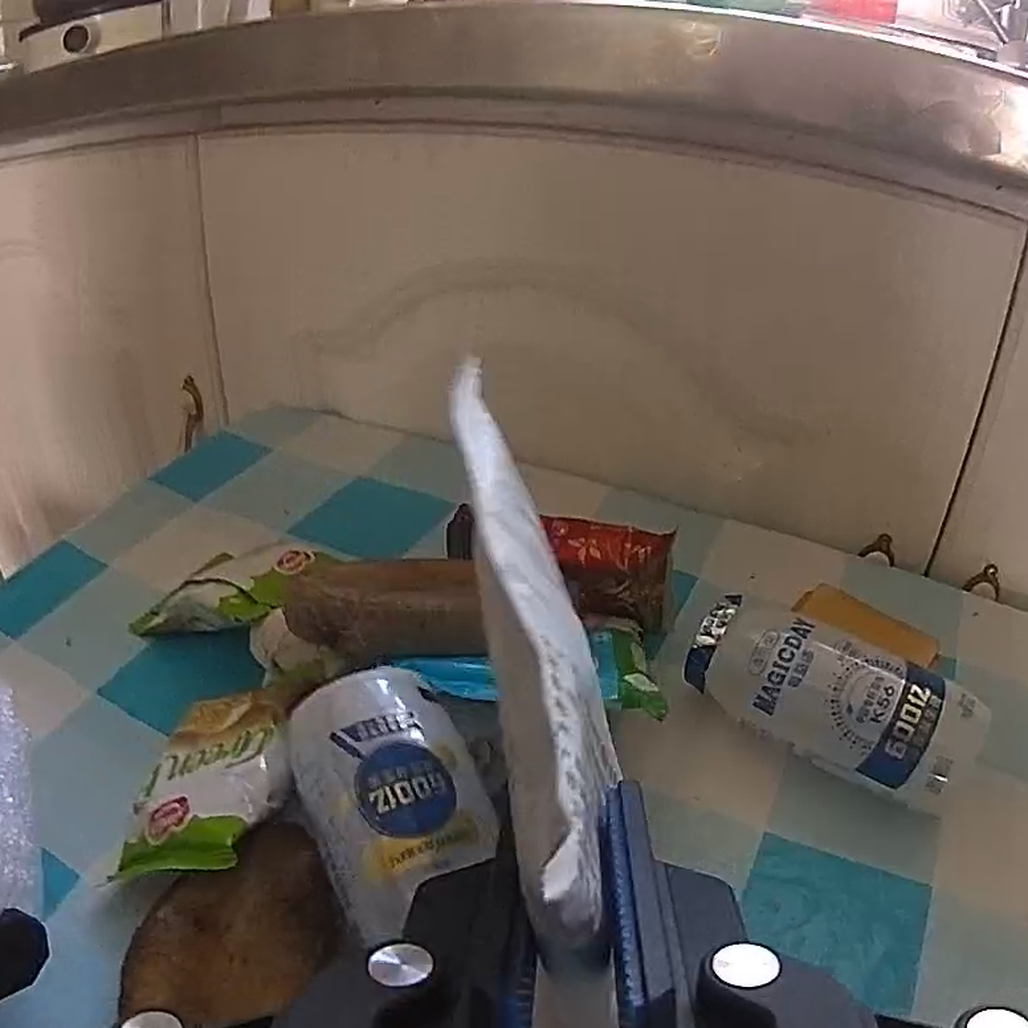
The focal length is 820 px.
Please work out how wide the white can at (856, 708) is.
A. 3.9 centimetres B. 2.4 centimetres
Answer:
A
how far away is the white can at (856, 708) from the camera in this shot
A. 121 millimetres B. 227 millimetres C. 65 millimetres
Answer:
B
